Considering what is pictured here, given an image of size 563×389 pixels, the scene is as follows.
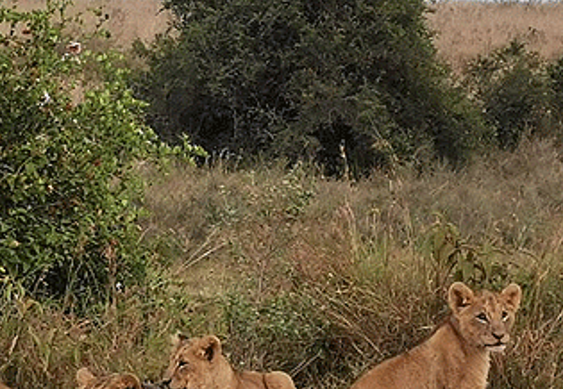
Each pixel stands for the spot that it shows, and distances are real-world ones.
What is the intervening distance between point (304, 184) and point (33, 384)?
11458 millimetres

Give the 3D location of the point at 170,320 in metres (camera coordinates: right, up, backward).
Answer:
(-0.70, -0.80, -19.42)

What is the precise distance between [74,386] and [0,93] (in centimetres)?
280

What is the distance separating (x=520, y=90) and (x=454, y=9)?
101ft

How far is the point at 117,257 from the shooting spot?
20.3m

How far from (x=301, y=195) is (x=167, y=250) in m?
1.18

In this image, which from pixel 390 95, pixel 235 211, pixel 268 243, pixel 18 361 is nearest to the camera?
pixel 18 361

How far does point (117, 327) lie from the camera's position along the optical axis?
18.8m

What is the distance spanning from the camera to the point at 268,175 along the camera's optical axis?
3161 cm

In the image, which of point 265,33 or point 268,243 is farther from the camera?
point 265,33

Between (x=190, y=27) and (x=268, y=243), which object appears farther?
(x=190, y=27)

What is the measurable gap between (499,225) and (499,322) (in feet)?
32.7

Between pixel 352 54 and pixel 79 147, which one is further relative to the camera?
pixel 352 54

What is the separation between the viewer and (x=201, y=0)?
127 ft

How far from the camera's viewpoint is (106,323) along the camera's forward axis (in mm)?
18896

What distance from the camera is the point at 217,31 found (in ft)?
121

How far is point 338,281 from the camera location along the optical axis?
1921 cm

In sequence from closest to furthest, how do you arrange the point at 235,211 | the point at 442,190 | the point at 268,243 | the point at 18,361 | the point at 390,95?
the point at 18,361, the point at 268,243, the point at 235,211, the point at 442,190, the point at 390,95

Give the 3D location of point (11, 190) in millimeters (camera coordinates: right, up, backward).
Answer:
(-1695, 28, -19244)

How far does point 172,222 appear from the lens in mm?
28913

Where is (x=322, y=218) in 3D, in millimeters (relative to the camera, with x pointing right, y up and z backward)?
(331, -194, -24611)

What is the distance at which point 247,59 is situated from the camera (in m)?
36.3

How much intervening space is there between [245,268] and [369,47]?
15.2 meters
